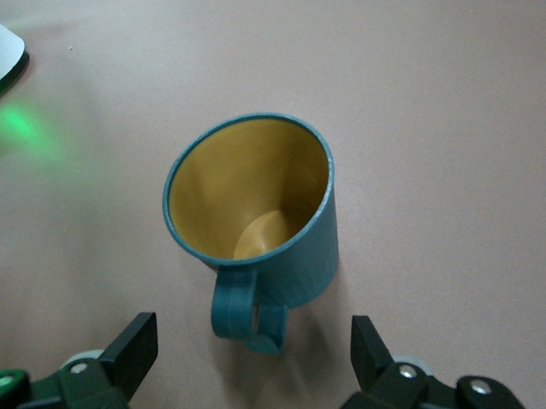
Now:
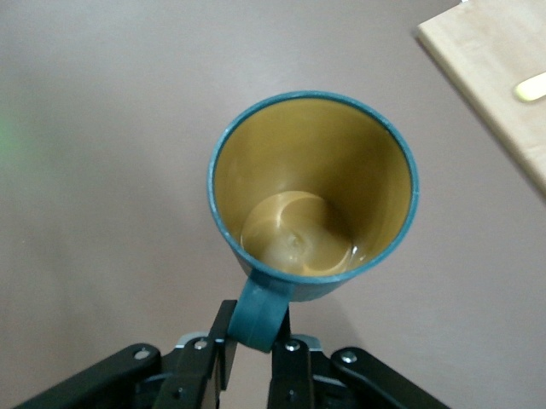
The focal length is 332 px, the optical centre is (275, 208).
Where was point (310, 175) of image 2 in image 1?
moved
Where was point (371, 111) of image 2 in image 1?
moved
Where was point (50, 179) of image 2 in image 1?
[110, 160]
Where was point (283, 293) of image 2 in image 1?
on the gripper
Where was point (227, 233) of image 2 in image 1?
moved
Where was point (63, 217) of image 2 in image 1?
[119, 201]
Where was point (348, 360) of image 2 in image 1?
on the gripper
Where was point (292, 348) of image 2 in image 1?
on the gripper
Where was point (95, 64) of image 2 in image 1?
[175, 53]
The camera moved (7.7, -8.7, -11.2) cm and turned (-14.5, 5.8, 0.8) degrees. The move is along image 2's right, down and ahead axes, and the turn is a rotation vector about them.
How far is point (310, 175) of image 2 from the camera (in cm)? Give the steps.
Same point in image 1: it moved, so can't triangulate
Depth by eye ~ 17.8 cm
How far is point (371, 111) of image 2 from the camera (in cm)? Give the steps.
Same point in image 1: it moved, so can't triangulate
Depth by eye ~ 12.6 cm
